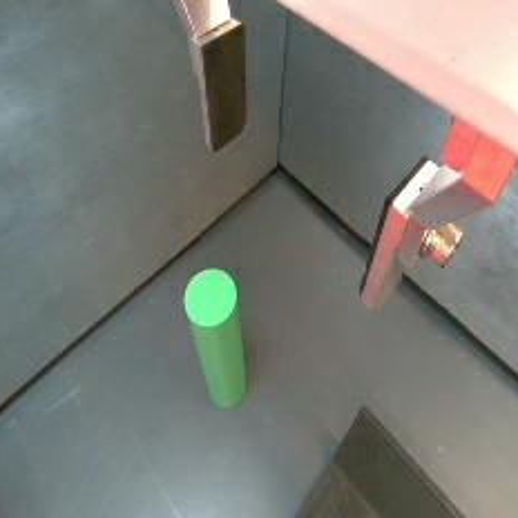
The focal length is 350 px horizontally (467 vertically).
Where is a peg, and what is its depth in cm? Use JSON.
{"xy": [217, 336], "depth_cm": 21.6}
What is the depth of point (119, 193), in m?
0.320
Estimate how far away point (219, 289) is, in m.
0.220
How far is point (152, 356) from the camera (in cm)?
30.9
